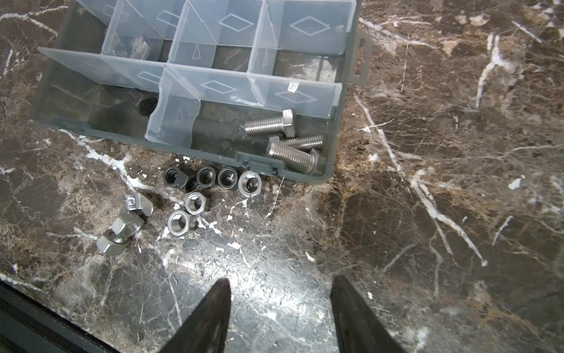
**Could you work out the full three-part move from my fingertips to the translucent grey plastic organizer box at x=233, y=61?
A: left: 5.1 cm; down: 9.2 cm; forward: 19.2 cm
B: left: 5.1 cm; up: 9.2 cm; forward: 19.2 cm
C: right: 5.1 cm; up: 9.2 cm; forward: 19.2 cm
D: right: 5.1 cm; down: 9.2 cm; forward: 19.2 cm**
B

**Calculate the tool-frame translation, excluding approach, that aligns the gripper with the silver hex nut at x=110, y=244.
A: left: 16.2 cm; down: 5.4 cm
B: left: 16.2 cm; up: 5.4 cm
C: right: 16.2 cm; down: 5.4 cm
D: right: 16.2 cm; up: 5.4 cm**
A

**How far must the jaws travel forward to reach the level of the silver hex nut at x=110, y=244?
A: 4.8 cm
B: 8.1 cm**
B

